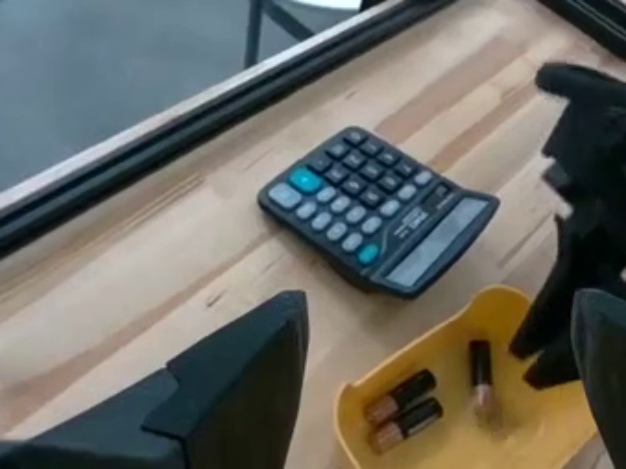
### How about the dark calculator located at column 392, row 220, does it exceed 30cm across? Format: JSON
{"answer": false}

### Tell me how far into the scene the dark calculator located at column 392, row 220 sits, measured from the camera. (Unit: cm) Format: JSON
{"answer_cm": 43.2}

